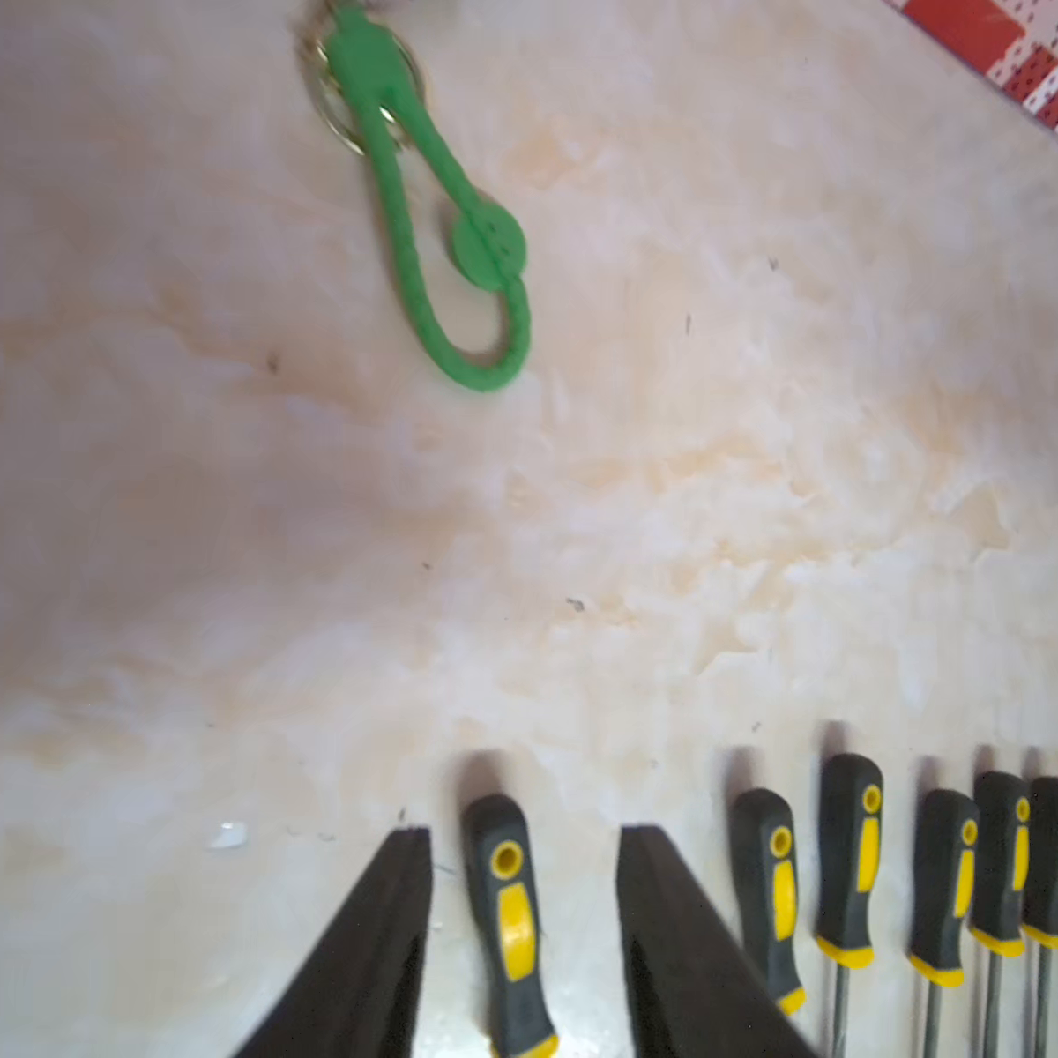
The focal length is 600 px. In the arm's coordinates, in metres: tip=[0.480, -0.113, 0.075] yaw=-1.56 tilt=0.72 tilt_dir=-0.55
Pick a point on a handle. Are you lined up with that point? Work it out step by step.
Handle: at (497, 835)
Spot straight below the gripper: (418, 761)
Offset right in the picture ≈ 0.017 m
Offset up in the picture ≈ -0.015 m
Picture right, in the arm's axes = (cos(yaw), sin(yaw)) = (cos(-1.56), sin(-1.56)) = (0.011, -1.000)
Picture up, in the arm's axes = (-sin(yaw), cos(yaw)) = (1.000, 0.011)
Move = offset right · picture right + offset up · picture up = 0.017 · (0.011, -1.000) + (-0.015) · (1.000, 0.011) = (-0.015, -0.017) m
Goal = tip + move = (0.480, -0.113) + (-0.015, -0.017) = (0.465, -0.130) m
Distance to move = √((-0.015)² + (-0.017)²) = 0.023 m
Lined up (within 0.02 m)? 0.023 ≥ 0.02, so no
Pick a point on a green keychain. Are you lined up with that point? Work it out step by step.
Green keychain: at (374, 71)
Spot straight below the gripper: (418, 761)
Offset right in the picture ≈ -0.019 m
Offset up in the picture ≈ 0.160 m
Picture right, in the arm's axes = (cos(yaw), sin(yaw)) = (cos(-1.56), sin(-1.56)) = (0.011, -1.000)
Picture up, in the arm's axes = (-sin(yaw), cos(yaw)) = (1.000, 0.011)
Move = offset right · picture right + offset up · picture up = -0.019 · (0.011, -1.000) + 0.160 · (1.000, 0.011) = (0.160, 0.021) m
Goal = tip + move = (0.480, -0.113) + (0.160, 0.021) = (0.640, -0.092) m
Distance to move = √(0.160² + 0.021²) = 0.161 m
Lined up (within 0.02 m)? 0.161 ≥ 0.02, so no
